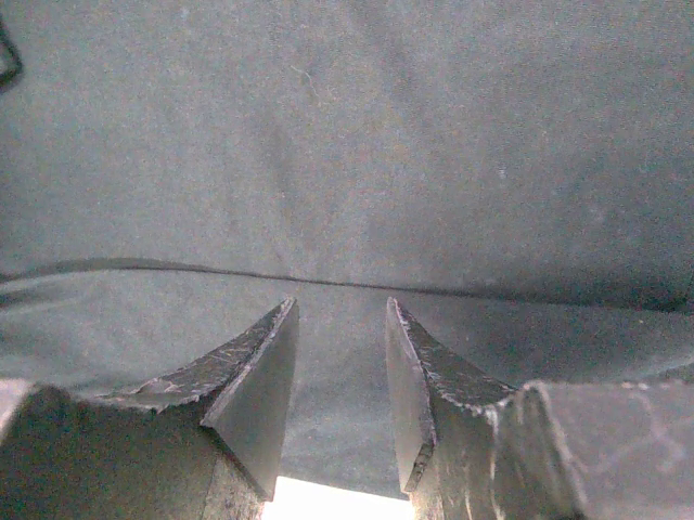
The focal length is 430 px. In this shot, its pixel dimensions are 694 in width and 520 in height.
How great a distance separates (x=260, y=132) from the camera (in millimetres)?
193

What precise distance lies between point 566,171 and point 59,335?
0.953 ft

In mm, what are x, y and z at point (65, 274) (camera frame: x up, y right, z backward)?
(-10, -167, -243)

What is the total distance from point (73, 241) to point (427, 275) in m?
0.20

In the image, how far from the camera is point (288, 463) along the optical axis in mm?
238

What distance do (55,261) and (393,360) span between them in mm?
221

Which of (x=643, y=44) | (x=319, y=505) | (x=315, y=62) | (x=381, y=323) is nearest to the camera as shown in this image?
(x=643, y=44)

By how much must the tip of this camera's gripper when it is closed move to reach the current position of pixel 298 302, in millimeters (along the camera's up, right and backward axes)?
(-4, -23, -62)

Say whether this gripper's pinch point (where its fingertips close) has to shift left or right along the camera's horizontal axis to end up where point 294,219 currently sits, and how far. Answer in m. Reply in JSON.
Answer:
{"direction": "left", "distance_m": 0.023}

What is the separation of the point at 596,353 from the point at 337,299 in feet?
0.38

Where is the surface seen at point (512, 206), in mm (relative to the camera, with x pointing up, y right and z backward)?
(21, 64, -175)

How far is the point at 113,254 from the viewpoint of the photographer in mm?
231

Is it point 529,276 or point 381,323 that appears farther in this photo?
point 381,323

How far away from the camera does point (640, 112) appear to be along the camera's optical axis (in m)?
0.16

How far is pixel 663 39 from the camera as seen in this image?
14.9cm

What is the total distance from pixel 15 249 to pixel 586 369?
0.31 meters

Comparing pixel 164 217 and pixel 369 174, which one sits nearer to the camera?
pixel 369 174

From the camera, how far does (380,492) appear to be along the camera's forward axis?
0.23 metres

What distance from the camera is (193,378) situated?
3.17 inches

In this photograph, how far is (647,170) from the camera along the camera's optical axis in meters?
0.16

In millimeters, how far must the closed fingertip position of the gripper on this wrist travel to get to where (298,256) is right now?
62

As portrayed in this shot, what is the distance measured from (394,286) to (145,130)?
0.467 ft

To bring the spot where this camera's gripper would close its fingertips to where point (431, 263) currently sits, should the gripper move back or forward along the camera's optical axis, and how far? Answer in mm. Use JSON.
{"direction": "forward", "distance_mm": 41}

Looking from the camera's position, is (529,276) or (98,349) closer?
(529,276)

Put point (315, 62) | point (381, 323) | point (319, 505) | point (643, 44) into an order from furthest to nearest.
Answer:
1. point (319, 505)
2. point (381, 323)
3. point (315, 62)
4. point (643, 44)

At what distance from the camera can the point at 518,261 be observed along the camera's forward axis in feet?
0.59

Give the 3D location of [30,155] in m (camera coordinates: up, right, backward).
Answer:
(0.055, -0.175, -0.227)
